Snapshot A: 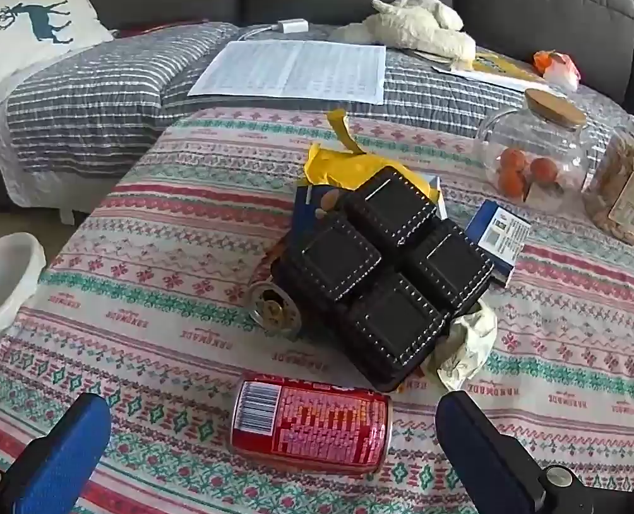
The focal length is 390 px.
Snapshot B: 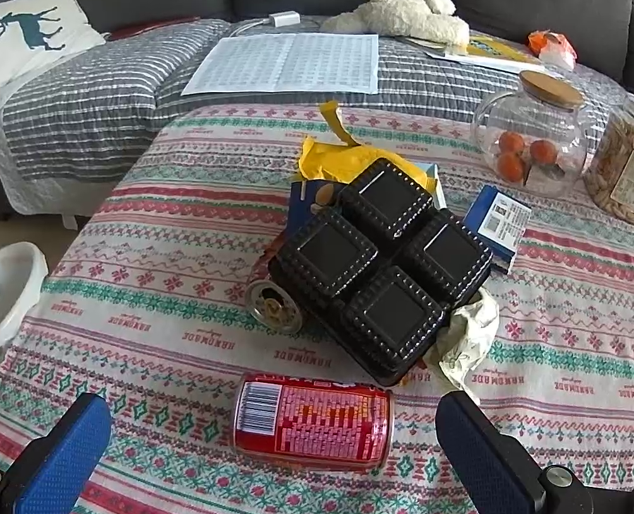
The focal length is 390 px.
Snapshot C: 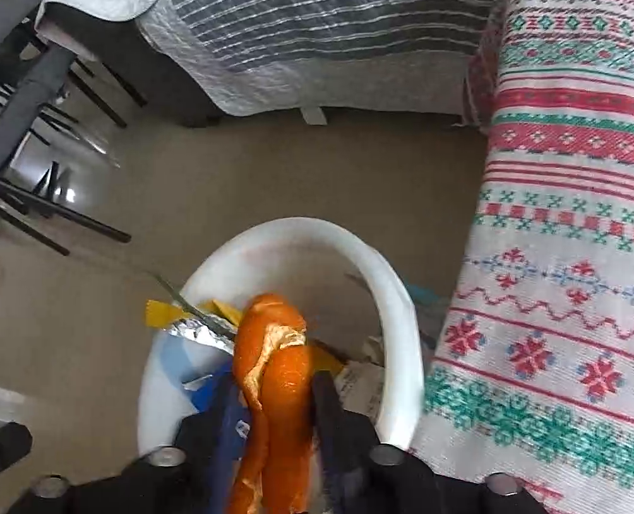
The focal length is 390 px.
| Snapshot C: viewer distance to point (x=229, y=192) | 75.4 cm |
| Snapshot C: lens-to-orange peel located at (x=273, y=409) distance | 10.3 cm |
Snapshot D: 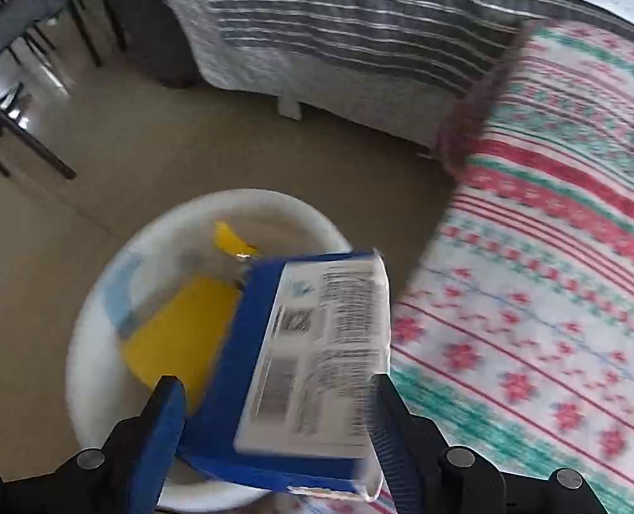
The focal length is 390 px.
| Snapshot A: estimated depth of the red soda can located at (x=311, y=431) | 18.6 cm |
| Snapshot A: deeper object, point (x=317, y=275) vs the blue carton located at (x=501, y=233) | the blue carton located at (x=501, y=233) |
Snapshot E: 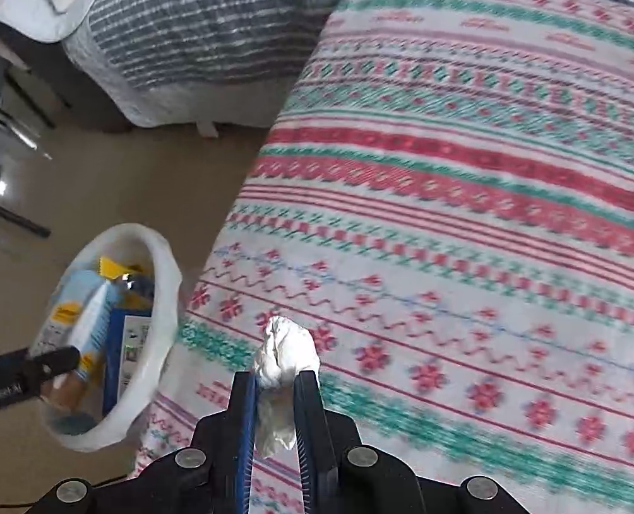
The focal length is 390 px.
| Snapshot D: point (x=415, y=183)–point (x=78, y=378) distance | 52.9 cm |
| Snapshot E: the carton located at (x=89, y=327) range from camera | 27.0 cm |
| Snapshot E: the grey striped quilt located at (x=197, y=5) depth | 42.6 cm |
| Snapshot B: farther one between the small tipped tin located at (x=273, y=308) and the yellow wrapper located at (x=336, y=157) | the yellow wrapper |
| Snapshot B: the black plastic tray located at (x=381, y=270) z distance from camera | 23.2 cm |
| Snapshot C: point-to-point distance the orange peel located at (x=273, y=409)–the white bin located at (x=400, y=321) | 6.5 cm |
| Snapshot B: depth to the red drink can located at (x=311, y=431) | 18.7 cm |
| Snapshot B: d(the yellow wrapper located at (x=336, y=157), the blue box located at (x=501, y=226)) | 16.2 cm |
